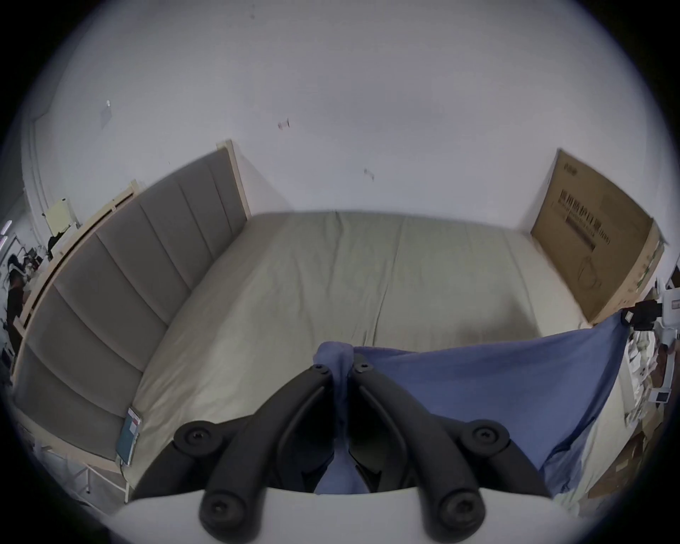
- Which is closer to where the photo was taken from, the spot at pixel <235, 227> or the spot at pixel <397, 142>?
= spot at pixel <397, 142>
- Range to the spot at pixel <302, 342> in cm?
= 42.8
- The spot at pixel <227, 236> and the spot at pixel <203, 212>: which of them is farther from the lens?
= spot at pixel <227, 236>
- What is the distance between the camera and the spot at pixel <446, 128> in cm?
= 56.4
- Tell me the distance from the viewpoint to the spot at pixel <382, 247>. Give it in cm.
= 66.2
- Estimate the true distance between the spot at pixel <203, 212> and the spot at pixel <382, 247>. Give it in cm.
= 64.4
